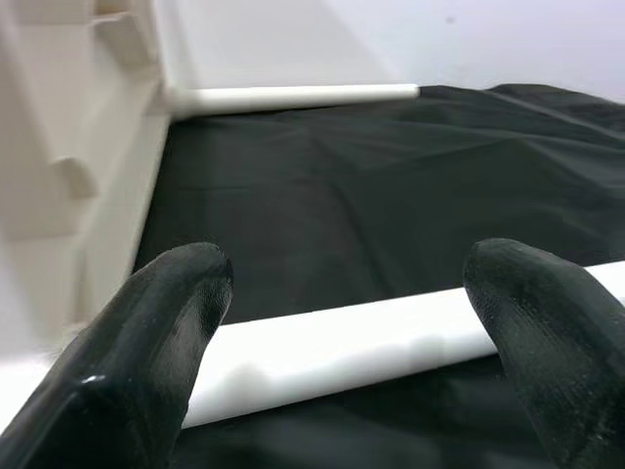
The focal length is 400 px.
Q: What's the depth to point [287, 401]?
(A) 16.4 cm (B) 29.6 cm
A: A
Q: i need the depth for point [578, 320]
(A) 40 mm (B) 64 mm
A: B
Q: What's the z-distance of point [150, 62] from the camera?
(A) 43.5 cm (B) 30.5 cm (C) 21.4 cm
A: A
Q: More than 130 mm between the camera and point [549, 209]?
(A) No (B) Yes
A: B
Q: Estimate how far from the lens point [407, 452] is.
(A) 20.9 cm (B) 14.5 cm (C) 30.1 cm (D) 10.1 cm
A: B
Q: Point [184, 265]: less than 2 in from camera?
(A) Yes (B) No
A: B
